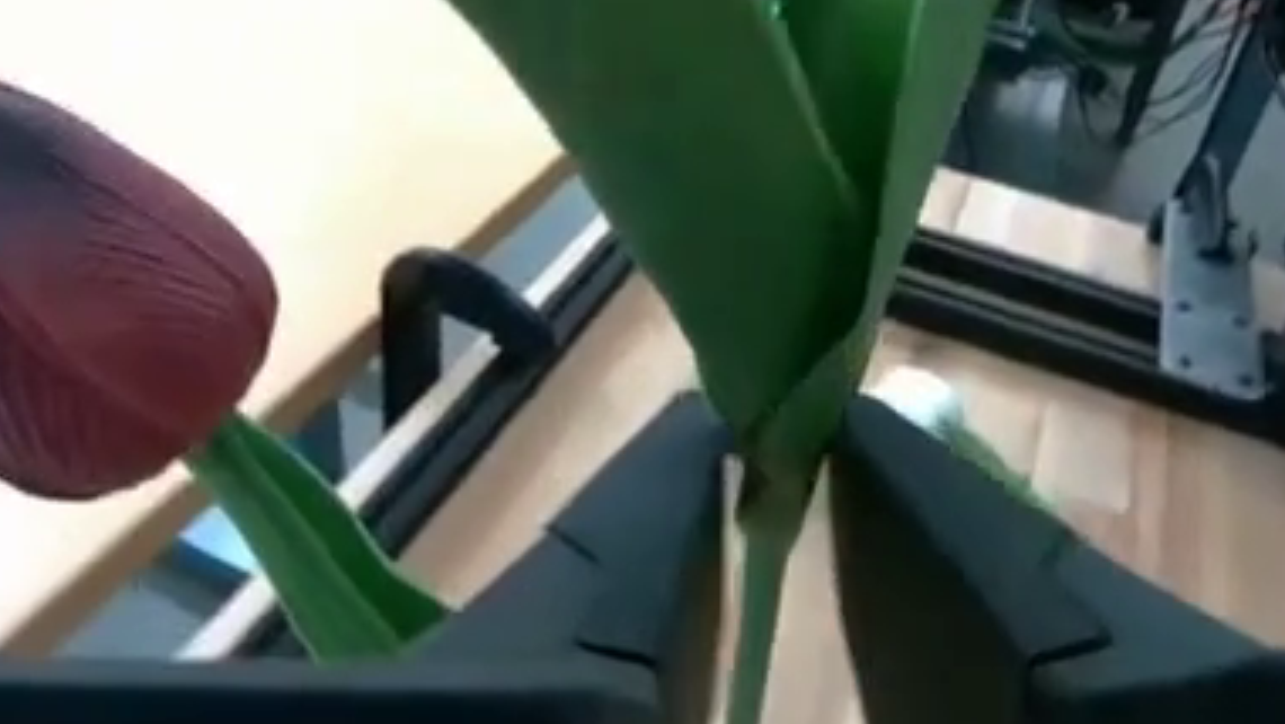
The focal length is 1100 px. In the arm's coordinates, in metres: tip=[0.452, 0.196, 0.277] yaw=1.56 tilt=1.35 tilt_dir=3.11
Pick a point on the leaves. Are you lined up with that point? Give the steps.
Leaves: pixel (617, 18)
Spot straight below the gripper: (788, 450)
Offset right in the picture ~ -0.019 m
Offset up in the picture ~ -0.006 m (measured in the arm's xy plane; from this camera angle, the point appears above the landing spot)
Picture right, in the arm's axes = (cos(yaw), sin(yaw)) = (cos(1.56), sin(1.56)) = (0.011, 1.000)
Picture up, in the arm's axes = (-sin(yaw), cos(yaw)) = (-1.000, 0.011)
Move = offset right * picture right + offset up * picture up = -0.019 * (0.011, 1.000) + (-0.006) * (-1.000, 0.011) = (0.006, -0.019) m
Goal = tip + move = (0.452, 0.196) + (0.006, -0.019) = (0.458, 0.177) m
Length of the move = sqrt(0.006**2 + (-0.019)**2) = 0.01992 m
Lined up (within 0.02 m)? 0.01992 < 0.02, so yes
